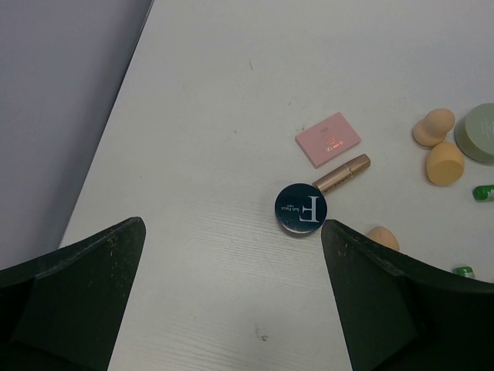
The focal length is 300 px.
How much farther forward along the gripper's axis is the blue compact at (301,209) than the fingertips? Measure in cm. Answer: The axial distance from the jaws to the blue compact at (301,209) is 13.2 cm.
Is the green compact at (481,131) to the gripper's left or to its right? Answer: In this image, the green compact at (481,131) sits on the gripper's right.
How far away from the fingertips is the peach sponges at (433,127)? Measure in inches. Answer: The separation between the fingertips and the peach sponges at (433,127) measures 13.4 in.
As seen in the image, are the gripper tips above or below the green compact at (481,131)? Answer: The gripper tips appear below the green compact at (481,131) in the image.
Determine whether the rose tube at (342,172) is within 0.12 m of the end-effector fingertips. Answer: No.
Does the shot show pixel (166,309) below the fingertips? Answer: Yes.
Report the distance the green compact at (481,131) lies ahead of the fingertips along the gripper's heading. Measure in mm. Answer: Along where the gripper points, the separation between its tips and the green compact at (481,131) is 214 mm.
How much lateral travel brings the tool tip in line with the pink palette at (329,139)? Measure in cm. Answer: The lateral offset of the pink palette at (329,139) from the gripper fingertips is 12.0 cm right.
